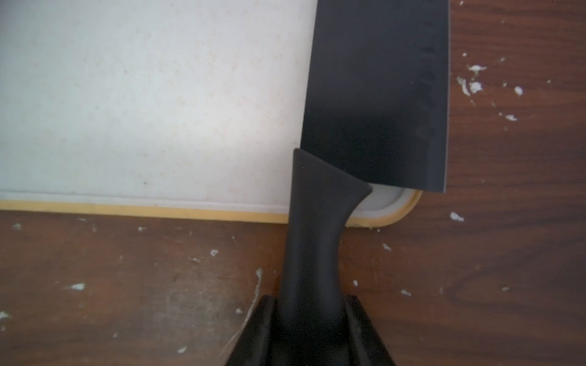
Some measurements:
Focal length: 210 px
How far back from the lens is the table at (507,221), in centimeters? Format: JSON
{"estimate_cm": 10.9}
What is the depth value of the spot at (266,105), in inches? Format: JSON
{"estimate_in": 4.3}
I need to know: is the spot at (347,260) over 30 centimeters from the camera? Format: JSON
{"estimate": false}
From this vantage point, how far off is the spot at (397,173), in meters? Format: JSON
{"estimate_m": 0.095}
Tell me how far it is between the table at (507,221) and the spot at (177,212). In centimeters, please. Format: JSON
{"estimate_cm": 17.1}
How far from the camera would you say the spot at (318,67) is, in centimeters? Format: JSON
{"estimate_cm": 10.2}
